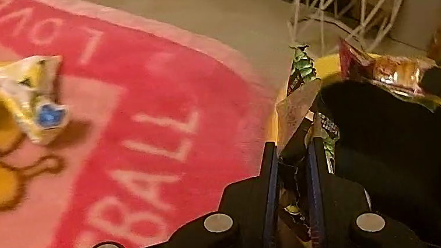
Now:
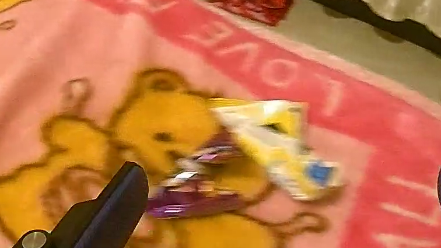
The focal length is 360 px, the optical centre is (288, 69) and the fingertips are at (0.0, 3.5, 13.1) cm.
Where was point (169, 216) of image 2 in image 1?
out of view
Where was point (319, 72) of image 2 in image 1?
[84, 25]
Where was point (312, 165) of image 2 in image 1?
[42, 109]
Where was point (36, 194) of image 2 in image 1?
out of view
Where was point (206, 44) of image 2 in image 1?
out of view
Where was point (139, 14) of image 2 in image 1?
out of view
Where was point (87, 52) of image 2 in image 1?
out of view
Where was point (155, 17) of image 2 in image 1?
out of view
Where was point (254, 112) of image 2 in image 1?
[13, 70]
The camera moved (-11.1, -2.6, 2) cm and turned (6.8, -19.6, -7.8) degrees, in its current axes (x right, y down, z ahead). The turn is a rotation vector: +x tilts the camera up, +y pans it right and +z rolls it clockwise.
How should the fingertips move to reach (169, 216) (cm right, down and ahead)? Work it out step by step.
Same point in image 1: out of view, so can't triangulate
Estimated depth ~ 19.6 cm
Right of the camera ~ -7.1 cm
Down from the camera ~ 8.9 cm
Offset = (right, down, depth) - fingertips = (-7.1, 8.9, 19.6) - (0.0, 3.5, 13.1) = (-7.1, 5.4, 6.5) cm
Between the fingers? no
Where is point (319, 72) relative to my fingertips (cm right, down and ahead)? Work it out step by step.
Same point in image 1: (84, 25)
Lens distortion: too large to triangulate
Estimated depth ~ 34.7 cm
Right of the camera = (x - centre x) * depth / focal length = (319 - 288) * 34.7 / 360 = 3.0 cm
Down from the camera = (y - centre y) * depth / focal length = (72 - 69) * 34.7 / 360 = 0.3 cm
Offset = (right, down, depth) - fingertips = (3.0, 0.3, 34.7) - (0.0, 3.5, 13.1) = (3.0, -3.2, 21.6) cm
Between the fingers? no
